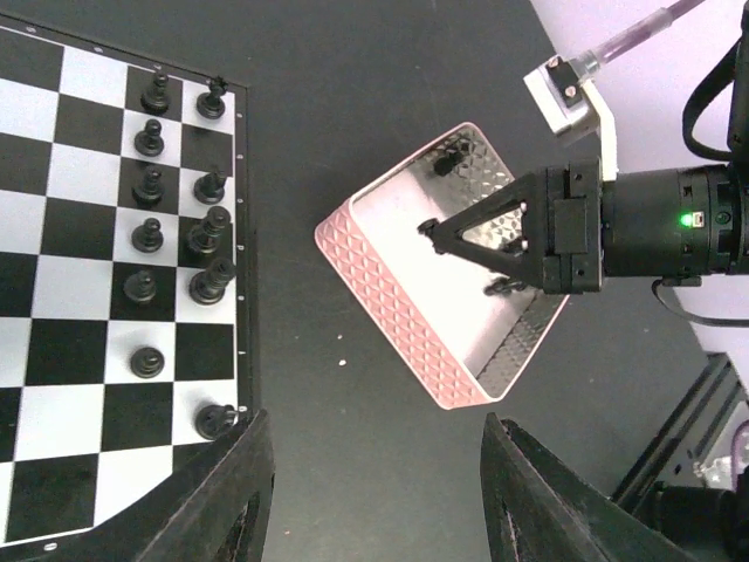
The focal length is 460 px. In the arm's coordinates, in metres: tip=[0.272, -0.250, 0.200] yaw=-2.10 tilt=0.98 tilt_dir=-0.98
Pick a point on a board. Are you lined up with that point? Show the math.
Board: pixel (91, 433)
Going straight down, the gripper lands at: (194, 458)
Offset right in the image: about -0.049 m
Offset up in the image: about 0.010 m
Image right, in the arm's axes = (cos(yaw), sin(yaw)) = (cos(-2.10), sin(-2.10)) = (-0.505, -0.863)
Image up, in the arm's axes = (-sin(yaw), cos(yaw)) = (0.863, -0.505)
Move = offset right * image right + offset up * image up = -0.049 * (-0.505, -0.863) + 0.010 * (0.863, -0.505) = (0.033, 0.037) m
Goal = tip + move = (0.272, -0.250) + (0.033, 0.037) = (0.305, -0.213) m
Distance to move = sqrt(0.033^2 + 0.037^2) = 0.050 m
Lined up (within 0.02 m)? 0.050 >= 0.02, so no
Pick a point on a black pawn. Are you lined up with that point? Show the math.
Black pawn: pixel (149, 143)
Going straight down, the gripper lands at: (194, 458)
Offset right in the image: about -0.055 m
Offset up in the image: about 0.166 m
Image right, in the arm's axes = (cos(yaw), sin(yaw)) = (cos(-2.10), sin(-2.10)) = (-0.505, -0.863)
Image up, in the arm's axes = (-sin(yaw), cos(yaw)) = (0.863, -0.505)
Move = offset right * image right + offset up * image up = -0.055 * (-0.505, -0.863) + 0.166 * (0.863, -0.505) = (0.171, -0.036) m
Goal = tip + move = (0.272, -0.250) + (0.171, -0.036) = (0.443, -0.286) m
Distance to move = sqrt(0.171^2 + (-0.036)^2) = 0.175 m
Lined up (within 0.02 m)? 0.175 >= 0.02, so no
